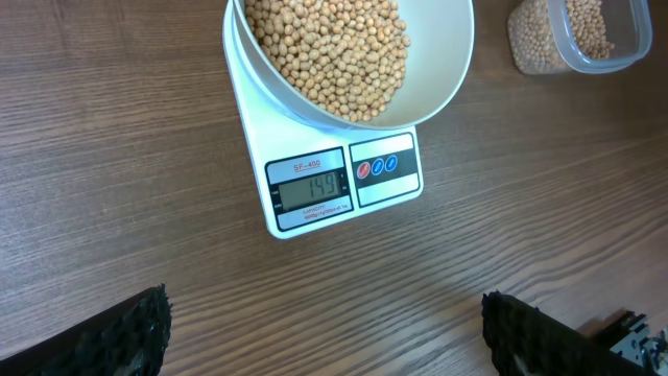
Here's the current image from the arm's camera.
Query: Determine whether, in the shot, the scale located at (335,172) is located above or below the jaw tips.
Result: above
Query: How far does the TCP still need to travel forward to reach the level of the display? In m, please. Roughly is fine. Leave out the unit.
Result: 0.17
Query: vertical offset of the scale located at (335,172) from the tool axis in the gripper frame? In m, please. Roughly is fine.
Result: down: 0.04
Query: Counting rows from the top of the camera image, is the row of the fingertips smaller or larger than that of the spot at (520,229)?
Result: larger
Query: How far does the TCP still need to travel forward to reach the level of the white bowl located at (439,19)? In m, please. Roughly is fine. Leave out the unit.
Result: 0.22
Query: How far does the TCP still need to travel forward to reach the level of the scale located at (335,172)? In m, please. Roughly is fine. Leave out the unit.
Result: 0.19
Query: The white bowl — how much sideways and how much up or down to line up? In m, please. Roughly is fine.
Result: right: 0.08, up: 0.08
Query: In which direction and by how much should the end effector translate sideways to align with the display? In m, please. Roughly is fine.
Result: left: 0.02
